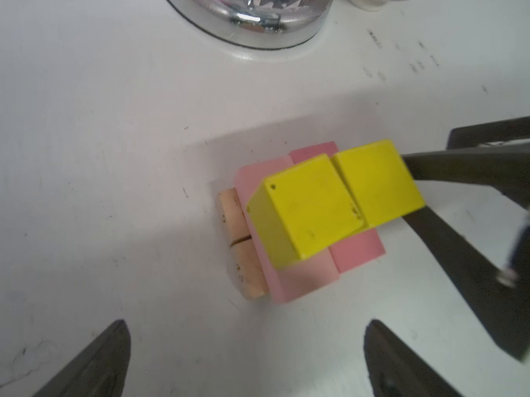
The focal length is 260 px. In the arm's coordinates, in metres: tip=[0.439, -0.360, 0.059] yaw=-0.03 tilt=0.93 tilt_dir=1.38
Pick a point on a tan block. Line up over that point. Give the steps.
Tan block: pixel (230, 208)
Where the gripper would land: (223, 332)
Gap right in the picture ~ -0.001 m
Gap up in the picture ~ 0.053 m
Picture right, in the arm's axes = (cos(yaw), sin(yaw)) = (cos(-0.03), sin(-0.03)) = (1.000, -0.030)
Picture up, in the arm's axes = (-sin(yaw), cos(yaw)) = (0.030, 1.000)
Move = gap right * picture right + gap up * picture up = -0.001 * (1.000, -0.030) + 0.053 * (0.030, 1.000) = (0.001, 0.053) m
Target = tip + move = (0.439, -0.360) + (0.001, 0.053) = (0.440, -0.307) m
Length of the move = sqrt(0.001**2 + 0.053**2) = 0.053 m
Lined up before the move (within 0.02 m)? 0.053 >= 0.02, so no
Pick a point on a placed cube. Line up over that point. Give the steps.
Placed cube: pixel (371, 165)
Where the gripper would land: (223, 332)
Gap right in the picture ~ 0.047 m
Gap up in the picture ~ 0.056 m
Picture right, in the arm's axes = (cos(yaw), sin(yaw)) = (cos(-0.03), sin(-0.03)) = (1.000, -0.030)
Picture up, in the arm's axes = (-sin(yaw), cos(yaw)) = (0.030, 1.000)
Move = gap right * picture right + gap up * picture up = 0.047 * (1.000, -0.030) + 0.056 * (0.030, 1.000) = (0.049, 0.055) m
Target = tip + move = (0.439, -0.360) + (0.049, 0.055) = (0.488, -0.305) m
Length of the move = sqrt(0.049**2 + 0.055**2) = 0.074 m
Lined up before the move (within 0.02 m)? 0.074 >= 0.02, so no
